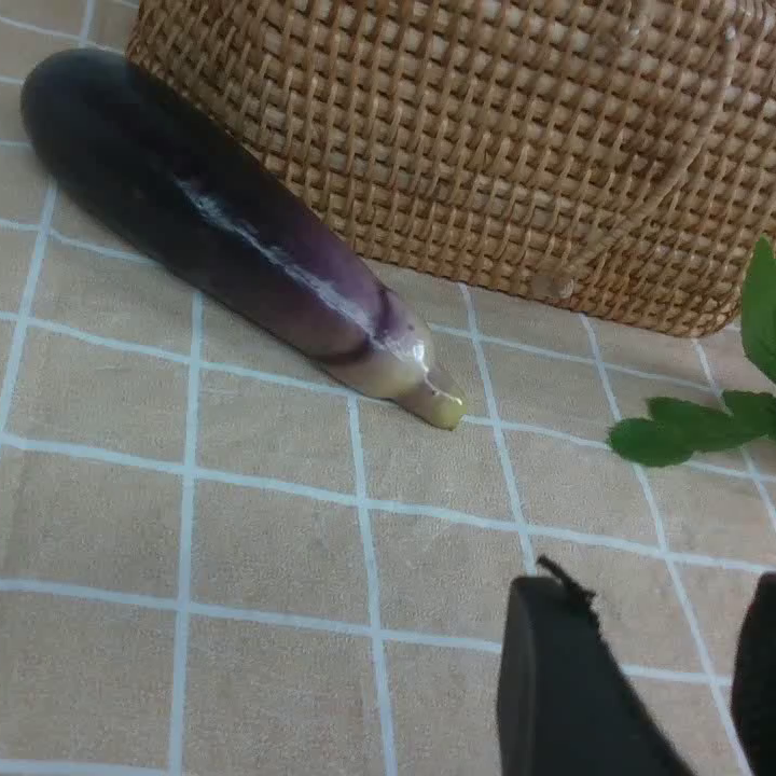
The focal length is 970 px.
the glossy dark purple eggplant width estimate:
0.040 m
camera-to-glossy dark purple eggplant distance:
0.278 m
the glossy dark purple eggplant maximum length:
0.157 m
